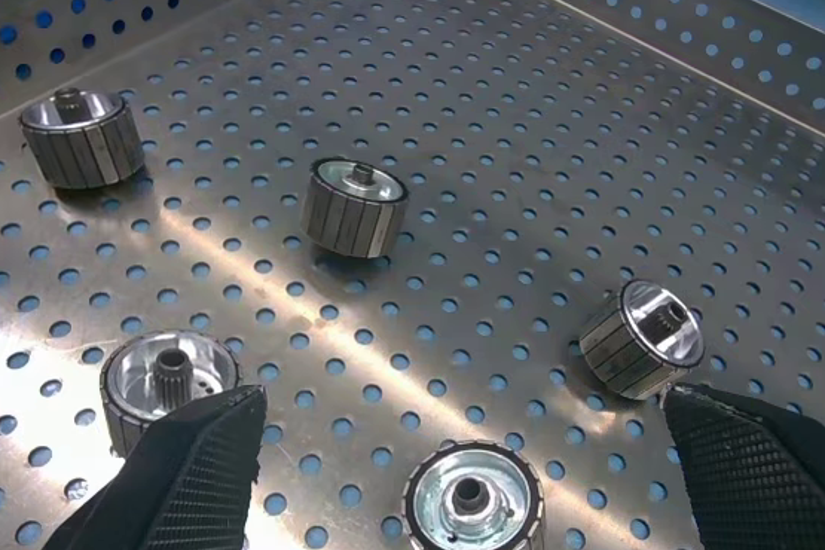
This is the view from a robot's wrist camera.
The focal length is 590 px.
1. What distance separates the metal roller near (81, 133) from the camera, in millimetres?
Depth: 209 millimetres.
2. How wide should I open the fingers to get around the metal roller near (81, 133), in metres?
0.037 metres wide.
